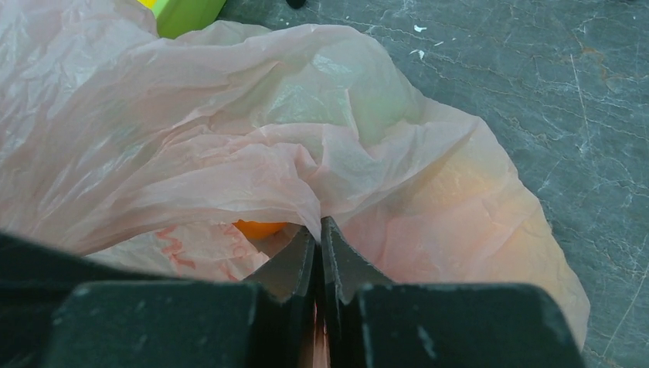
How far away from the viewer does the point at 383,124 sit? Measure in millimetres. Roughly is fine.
About 180 mm
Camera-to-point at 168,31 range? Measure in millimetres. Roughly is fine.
About 247 mm
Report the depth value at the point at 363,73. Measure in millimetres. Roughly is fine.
About 176 mm
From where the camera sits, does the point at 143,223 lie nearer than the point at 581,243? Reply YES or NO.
YES
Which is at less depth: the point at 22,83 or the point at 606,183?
The point at 22,83
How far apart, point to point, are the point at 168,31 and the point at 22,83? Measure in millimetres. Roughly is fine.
About 141 mm
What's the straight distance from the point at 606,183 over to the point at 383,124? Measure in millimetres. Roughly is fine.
About 187 mm
